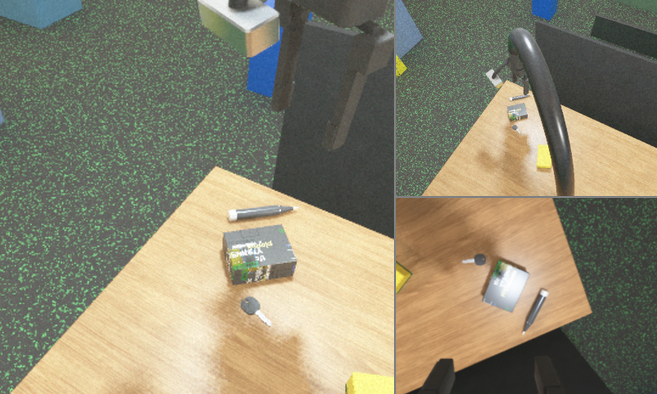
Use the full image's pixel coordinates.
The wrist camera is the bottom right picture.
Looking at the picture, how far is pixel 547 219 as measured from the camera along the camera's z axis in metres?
0.36

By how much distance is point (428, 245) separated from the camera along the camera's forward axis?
12.90 inches

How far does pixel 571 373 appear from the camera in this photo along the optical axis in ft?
2.49

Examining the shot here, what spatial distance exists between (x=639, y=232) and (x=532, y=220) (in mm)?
1167

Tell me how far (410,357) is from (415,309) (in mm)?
124

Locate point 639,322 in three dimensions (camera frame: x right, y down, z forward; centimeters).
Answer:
(83.3, 19.5, 141.8)

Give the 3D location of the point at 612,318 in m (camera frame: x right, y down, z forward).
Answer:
(0.624, 0.160, 1.370)

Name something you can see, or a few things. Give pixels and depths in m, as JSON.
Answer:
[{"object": "key", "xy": [477, 260], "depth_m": 0.351}, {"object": "marker", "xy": [535, 309], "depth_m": 0.388}, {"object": "box", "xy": [505, 286], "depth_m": 0.341}]

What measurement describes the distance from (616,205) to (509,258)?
1107 mm

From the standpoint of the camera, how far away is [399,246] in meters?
0.32

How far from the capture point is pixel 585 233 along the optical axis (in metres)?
1.16

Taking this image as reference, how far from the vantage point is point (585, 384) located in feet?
2.27

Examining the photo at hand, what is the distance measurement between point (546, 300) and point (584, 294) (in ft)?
0.30

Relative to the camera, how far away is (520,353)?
3.286 ft

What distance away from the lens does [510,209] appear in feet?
1.11
